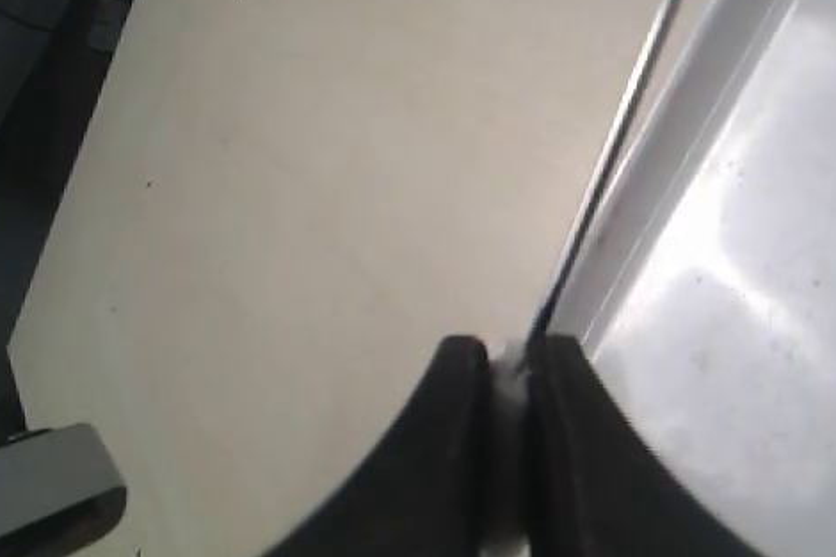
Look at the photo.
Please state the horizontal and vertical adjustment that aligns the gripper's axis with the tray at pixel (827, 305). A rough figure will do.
You'd move 72 millimeters right and 27 millimeters down.

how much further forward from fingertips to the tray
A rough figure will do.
The tray is 73 millimeters ahead.

